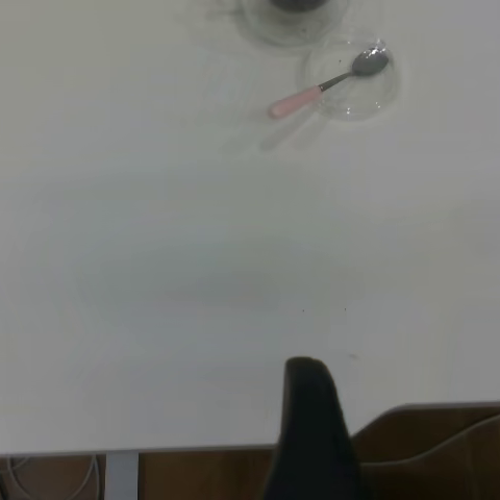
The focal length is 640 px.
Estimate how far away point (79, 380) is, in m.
0.47
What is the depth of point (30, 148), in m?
0.56
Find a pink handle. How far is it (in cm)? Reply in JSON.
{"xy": [285, 106], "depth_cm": 56.5}
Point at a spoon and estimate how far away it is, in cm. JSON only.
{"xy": [371, 61], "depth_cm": 58.7}
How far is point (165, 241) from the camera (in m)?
0.52
